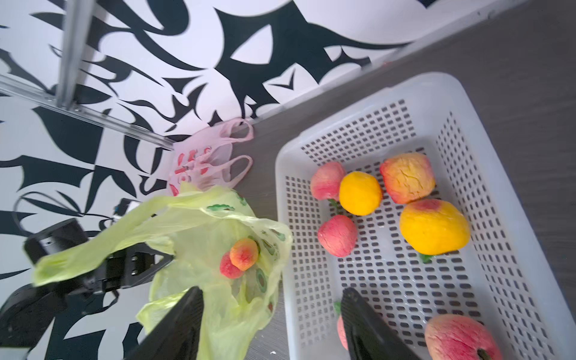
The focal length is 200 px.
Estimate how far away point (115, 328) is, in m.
0.671
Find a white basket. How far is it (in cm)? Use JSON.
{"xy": [493, 283], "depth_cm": 22.0}
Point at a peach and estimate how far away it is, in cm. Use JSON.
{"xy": [406, 173], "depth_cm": 26.2}
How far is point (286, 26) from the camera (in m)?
0.363
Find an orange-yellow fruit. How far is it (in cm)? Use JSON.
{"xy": [435, 228], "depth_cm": 23.4}
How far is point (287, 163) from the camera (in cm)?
36.7
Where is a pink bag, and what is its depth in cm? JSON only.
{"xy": [202, 163], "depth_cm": 70.9}
